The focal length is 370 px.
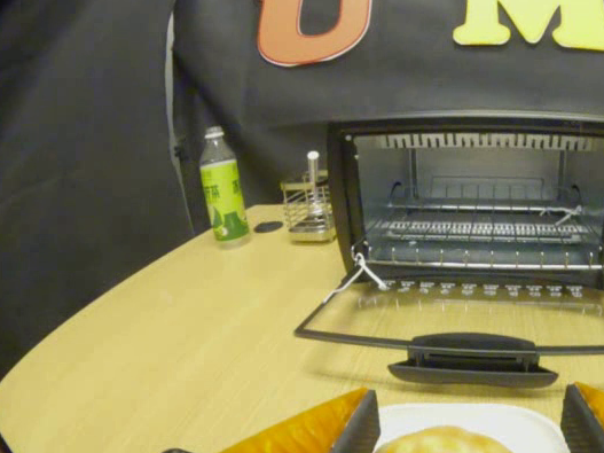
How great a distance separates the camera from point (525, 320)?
0.266m

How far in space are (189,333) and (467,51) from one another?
706mm

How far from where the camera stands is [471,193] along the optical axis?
0.492m

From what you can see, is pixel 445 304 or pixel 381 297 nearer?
pixel 445 304

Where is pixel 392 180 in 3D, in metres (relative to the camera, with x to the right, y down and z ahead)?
(0.115, -0.068, 0.463)

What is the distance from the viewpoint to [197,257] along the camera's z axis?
1.897 feet

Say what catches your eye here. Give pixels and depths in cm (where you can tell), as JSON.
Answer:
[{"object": "green-labelled bottle", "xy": [222, 186], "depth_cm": 55.9}, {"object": "small wire holder", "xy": [310, 209]}, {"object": "light wooden table", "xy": [187, 346], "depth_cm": 33.7}]

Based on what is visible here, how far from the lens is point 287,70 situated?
0.762m

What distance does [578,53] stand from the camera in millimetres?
492

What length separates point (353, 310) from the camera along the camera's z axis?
34.5 cm

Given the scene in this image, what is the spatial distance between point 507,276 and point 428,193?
256 mm

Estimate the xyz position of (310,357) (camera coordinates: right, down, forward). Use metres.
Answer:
(-0.001, 0.120, 0.289)

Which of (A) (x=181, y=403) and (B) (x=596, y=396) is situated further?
(A) (x=181, y=403)

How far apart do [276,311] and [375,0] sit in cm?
72.5

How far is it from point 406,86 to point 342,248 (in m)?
0.477

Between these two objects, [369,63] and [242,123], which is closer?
[369,63]

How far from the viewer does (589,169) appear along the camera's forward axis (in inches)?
11.46

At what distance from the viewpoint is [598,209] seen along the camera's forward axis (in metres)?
0.252
